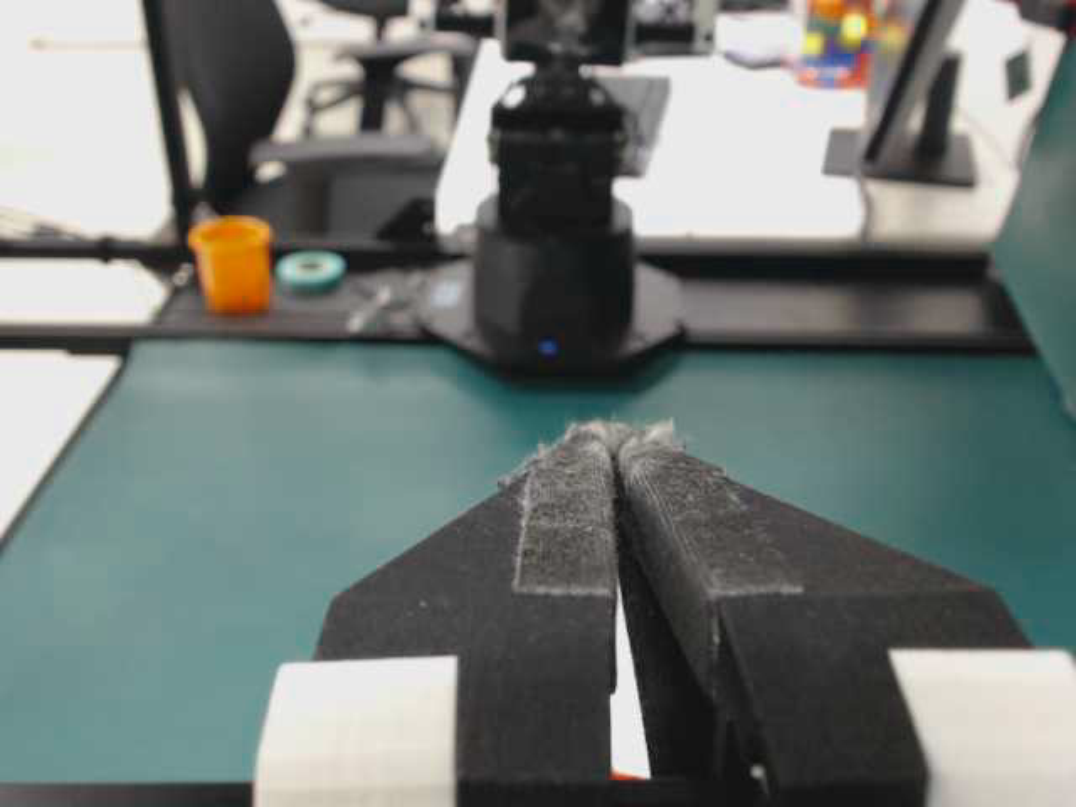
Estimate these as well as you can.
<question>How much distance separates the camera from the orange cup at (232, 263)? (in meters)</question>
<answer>It's about 0.86 meters away.</answer>
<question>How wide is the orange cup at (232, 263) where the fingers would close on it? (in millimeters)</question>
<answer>59 millimeters wide.</answer>
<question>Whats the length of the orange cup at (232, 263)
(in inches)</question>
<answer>I make the orange cup at (232, 263) about 3 inches.</answer>
